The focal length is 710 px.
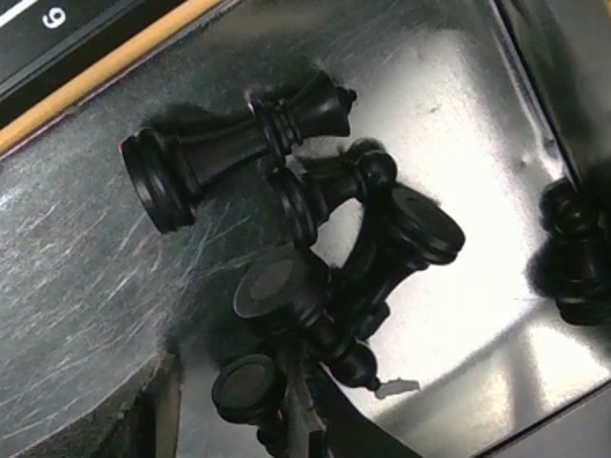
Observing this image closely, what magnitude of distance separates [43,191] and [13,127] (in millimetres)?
52

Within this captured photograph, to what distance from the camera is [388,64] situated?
0.13 metres

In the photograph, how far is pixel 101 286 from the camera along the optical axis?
0.14 meters

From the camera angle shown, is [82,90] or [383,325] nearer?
[82,90]

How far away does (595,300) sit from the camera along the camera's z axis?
0.462 ft

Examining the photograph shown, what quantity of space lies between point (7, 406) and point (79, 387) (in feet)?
0.05

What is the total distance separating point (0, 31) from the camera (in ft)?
0.36

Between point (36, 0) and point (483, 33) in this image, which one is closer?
point (36, 0)

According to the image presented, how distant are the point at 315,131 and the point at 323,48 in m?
0.02

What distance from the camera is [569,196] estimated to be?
0.476 ft

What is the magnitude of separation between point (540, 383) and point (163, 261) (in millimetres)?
88

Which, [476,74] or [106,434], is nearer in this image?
[106,434]

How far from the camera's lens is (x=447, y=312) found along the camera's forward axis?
152mm

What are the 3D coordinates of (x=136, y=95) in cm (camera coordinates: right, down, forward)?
(-3.1, -2.4, 12.7)

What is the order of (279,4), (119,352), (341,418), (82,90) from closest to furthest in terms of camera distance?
1. (82,90)
2. (341,418)
3. (279,4)
4. (119,352)

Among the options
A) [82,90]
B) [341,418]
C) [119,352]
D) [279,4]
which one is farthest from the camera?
[119,352]

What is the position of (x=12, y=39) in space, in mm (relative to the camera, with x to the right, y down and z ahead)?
(-46, -29, 109)

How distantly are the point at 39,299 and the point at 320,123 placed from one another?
6.7 cm

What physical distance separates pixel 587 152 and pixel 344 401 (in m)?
0.07

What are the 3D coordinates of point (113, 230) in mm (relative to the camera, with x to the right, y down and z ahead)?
(-38, 0, 136)

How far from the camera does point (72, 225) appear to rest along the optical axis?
13.4 centimetres

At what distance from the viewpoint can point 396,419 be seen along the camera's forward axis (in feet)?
0.52

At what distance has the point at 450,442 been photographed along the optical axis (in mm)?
163
